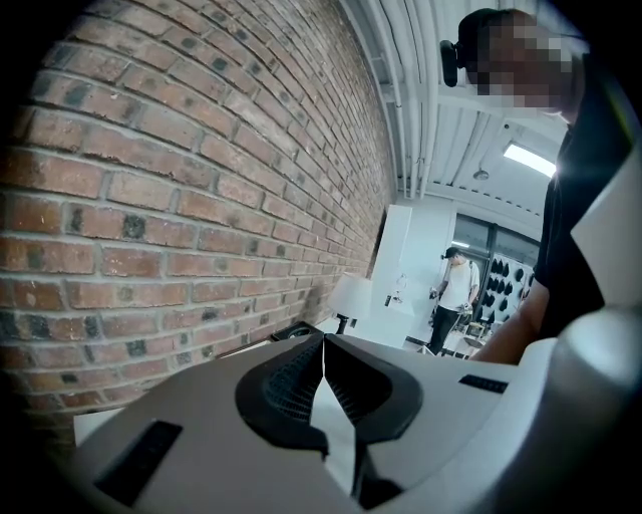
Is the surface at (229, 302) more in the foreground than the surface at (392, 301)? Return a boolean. True
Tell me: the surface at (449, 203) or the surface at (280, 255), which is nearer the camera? surface at (280, 255)
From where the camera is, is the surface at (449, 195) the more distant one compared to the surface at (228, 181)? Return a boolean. True
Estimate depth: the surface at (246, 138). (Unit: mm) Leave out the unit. 268
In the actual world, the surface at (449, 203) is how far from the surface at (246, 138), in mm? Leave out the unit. 3273
